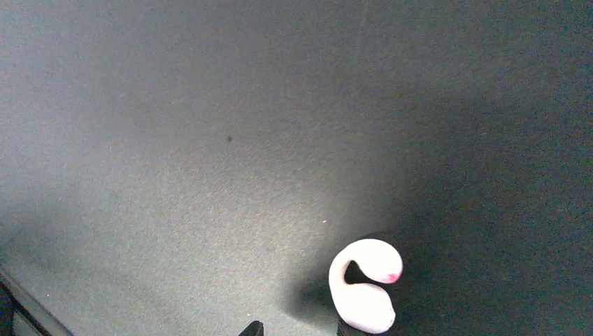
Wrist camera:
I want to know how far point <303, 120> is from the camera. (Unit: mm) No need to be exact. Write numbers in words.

one hundred eleven millimetres

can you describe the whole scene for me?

it's a close view of a dark, mostly empty surface with a soft patch of light across it and a few tiny specks. a smooth white hook-shaped piece with a little pinkish spot lies near the bottom, and dark tips that are probably the gripper's show at the bottom edge.

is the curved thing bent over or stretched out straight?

it's bent over into a hook, with a gap left between its two ends.

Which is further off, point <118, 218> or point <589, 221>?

point <118, 218>

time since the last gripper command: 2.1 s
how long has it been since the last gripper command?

it's been 2.1 s since the last gripper command.

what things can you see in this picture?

there's a small curved white object on a dark surface, plus some dark tips poking in at the bottom edge.

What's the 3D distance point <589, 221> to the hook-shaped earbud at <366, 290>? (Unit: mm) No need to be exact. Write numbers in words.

sixty-four millimetres

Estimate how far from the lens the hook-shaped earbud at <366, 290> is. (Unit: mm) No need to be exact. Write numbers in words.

one hundred four millimetres

